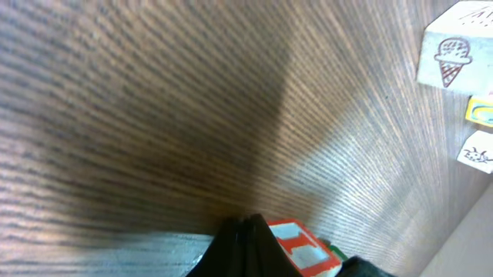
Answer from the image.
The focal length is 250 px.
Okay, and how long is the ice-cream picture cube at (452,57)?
0.017 metres

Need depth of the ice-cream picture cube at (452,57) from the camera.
0.113 metres

